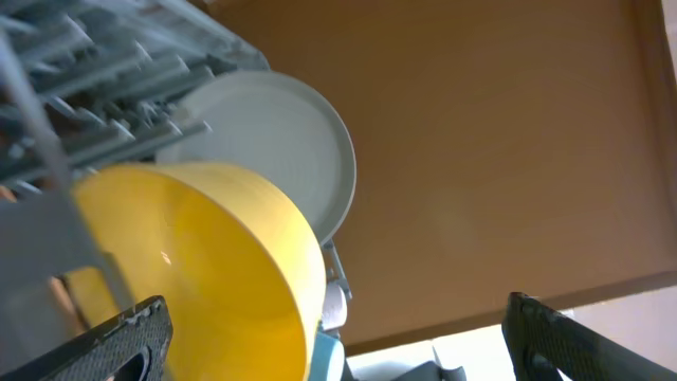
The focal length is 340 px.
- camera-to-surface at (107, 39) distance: 27.7 centimeters
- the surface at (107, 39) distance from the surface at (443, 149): 53.3 centimeters
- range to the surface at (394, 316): 72.6 centimeters
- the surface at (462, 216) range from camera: 66.2 centimeters
